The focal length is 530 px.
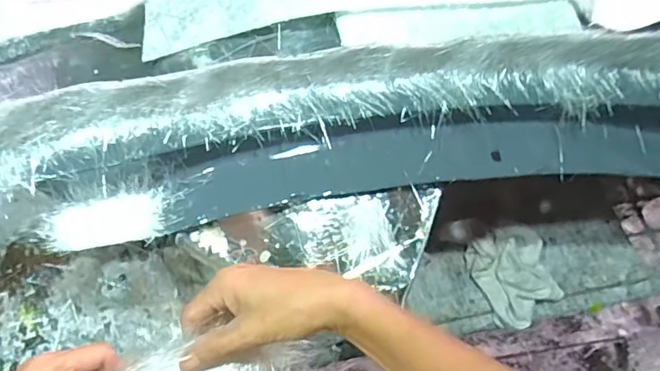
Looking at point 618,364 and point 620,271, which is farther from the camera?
point 618,364

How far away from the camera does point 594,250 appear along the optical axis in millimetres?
769

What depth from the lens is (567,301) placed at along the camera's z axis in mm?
748

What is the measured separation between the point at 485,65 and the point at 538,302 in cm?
37.1

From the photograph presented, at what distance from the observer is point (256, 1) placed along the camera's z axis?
574mm

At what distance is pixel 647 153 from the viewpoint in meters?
0.589

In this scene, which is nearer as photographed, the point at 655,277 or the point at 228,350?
the point at 228,350

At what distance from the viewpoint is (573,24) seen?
2.017ft

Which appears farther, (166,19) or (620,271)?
(620,271)

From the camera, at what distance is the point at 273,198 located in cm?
55.8

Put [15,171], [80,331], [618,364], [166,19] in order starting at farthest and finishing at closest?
[618,364] > [80,331] > [166,19] > [15,171]

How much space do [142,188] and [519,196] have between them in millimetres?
535

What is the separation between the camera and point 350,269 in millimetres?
526

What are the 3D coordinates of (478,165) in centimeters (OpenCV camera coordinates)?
(15.4, -2.2, 55.8)

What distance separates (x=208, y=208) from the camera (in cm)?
52.9

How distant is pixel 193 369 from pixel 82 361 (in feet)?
0.255

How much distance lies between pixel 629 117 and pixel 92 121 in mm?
551

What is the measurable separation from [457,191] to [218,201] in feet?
1.208

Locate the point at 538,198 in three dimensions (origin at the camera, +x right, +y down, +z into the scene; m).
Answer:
(0.309, 0.019, 0.800)

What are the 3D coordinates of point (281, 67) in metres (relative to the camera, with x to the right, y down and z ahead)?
(-0.046, -0.113, 0.496)

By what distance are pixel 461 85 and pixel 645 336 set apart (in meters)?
1.253

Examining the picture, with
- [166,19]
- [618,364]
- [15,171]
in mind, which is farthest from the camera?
[618,364]

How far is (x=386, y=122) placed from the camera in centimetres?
53.8
